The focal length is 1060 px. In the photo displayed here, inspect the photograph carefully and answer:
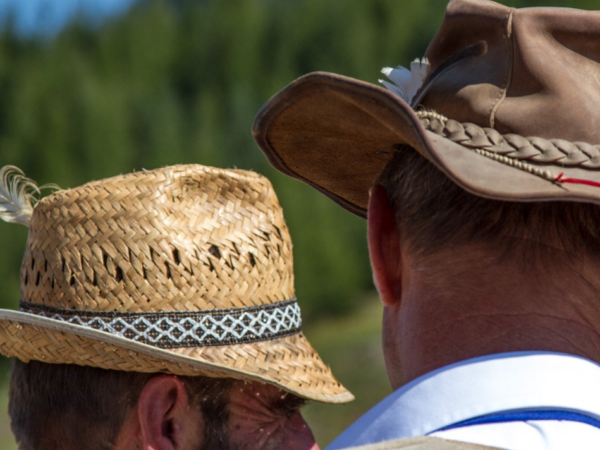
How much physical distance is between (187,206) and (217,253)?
0.13 metres

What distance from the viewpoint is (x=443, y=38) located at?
178 centimetres

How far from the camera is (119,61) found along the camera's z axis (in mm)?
69369

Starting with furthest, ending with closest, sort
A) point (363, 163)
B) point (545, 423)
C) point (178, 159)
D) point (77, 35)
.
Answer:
point (77, 35)
point (178, 159)
point (363, 163)
point (545, 423)

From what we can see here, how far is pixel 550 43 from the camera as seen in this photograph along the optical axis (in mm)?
1647

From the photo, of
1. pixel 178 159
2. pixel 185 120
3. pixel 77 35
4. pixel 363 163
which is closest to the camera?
pixel 363 163

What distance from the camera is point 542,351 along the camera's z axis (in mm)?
1494

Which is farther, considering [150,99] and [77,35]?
[77,35]

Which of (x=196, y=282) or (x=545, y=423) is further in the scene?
(x=196, y=282)

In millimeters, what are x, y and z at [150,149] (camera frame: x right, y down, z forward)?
(-7627, -3862, 53803)

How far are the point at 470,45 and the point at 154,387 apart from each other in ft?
3.39

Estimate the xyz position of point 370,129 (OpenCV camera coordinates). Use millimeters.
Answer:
(116, -157, 1729)

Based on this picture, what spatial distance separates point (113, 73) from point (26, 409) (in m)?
66.2

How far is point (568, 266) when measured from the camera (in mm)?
1538

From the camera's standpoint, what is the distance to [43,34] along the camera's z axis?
6950cm

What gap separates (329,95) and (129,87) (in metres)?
61.7

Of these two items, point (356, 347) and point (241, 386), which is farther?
point (356, 347)

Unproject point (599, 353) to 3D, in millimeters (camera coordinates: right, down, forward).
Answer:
(438, 189, 1560)

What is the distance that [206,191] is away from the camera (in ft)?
8.03

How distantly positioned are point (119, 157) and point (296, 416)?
168 feet

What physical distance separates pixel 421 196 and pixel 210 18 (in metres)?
69.4

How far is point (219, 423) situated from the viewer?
2349 millimetres

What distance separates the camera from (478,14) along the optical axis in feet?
5.57
